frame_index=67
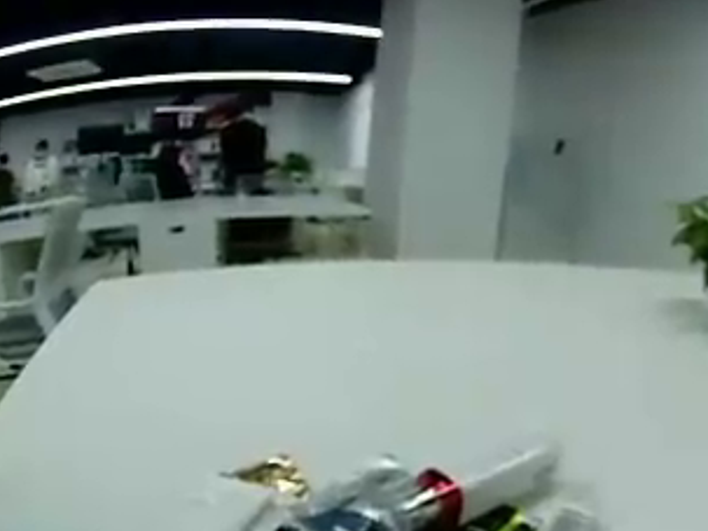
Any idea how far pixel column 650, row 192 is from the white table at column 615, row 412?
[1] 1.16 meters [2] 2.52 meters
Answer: [2] 2.52 meters
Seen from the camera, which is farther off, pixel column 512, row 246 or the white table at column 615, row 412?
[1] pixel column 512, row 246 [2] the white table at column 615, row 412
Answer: [1] pixel column 512, row 246
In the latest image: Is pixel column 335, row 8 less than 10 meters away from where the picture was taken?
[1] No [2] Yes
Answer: [2] Yes
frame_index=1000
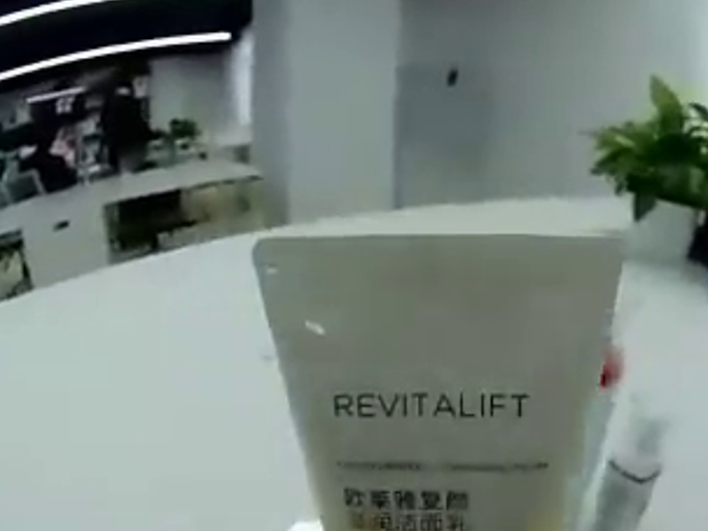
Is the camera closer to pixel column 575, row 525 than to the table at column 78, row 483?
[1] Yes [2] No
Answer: [1] Yes
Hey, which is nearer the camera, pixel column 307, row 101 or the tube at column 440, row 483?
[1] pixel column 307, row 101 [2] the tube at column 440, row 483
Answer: [2] the tube at column 440, row 483
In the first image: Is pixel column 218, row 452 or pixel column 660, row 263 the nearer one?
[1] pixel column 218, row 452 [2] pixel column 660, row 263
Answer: [1] pixel column 218, row 452
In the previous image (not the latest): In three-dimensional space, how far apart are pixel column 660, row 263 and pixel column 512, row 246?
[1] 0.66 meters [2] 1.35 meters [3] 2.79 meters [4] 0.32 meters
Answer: [2] 1.35 meters
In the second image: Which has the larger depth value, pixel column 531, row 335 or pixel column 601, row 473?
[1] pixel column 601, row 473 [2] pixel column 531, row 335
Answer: [1] pixel column 601, row 473
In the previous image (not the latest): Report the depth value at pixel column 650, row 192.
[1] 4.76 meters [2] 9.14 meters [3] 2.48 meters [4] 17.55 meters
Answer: [3] 2.48 meters
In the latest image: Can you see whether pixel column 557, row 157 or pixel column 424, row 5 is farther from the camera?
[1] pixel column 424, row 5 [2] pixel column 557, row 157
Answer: [1] pixel column 424, row 5
